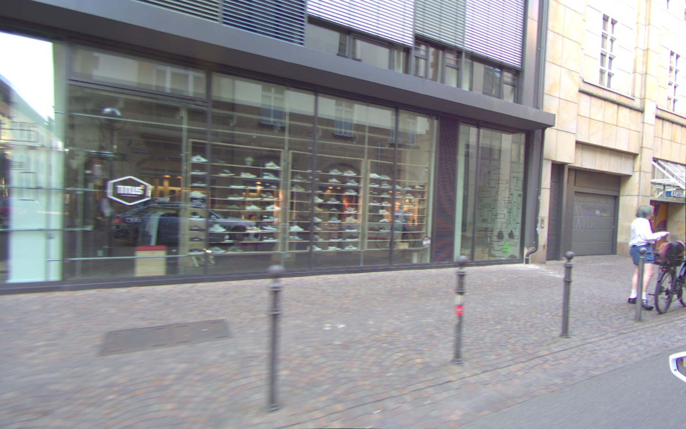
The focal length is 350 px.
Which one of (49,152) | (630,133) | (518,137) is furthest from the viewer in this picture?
(630,133)

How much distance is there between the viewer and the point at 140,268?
606cm

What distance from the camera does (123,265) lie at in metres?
5.93

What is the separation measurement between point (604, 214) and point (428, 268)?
10195mm

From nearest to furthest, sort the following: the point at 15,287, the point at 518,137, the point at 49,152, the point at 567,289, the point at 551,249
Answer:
1. the point at 15,287
2. the point at 49,152
3. the point at 567,289
4. the point at 518,137
5. the point at 551,249

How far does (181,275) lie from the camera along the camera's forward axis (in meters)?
6.15

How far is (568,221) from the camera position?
12.7 m

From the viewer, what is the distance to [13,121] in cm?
535

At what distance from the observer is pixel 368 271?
7.73 metres

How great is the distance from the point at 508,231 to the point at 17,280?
1147 cm

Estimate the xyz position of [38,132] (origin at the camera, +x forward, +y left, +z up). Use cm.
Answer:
(549, 480, 127)

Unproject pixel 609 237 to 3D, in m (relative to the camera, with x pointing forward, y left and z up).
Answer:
(14.44, -10.84, -0.82)

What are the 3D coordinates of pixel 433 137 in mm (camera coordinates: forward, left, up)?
(8938, -2243, 1935)

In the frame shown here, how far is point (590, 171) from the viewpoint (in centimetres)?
1337

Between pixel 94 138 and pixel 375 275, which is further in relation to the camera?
pixel 94 138

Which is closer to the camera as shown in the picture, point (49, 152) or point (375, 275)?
point (49, 152)

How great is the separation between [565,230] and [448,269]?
22.4ft

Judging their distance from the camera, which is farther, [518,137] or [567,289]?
[518,137]

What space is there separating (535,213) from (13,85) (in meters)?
12.0

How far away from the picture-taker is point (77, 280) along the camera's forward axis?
5.46 metres

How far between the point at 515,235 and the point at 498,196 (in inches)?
52.1

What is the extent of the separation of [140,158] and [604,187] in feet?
70.0

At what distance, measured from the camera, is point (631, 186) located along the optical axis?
13.8m
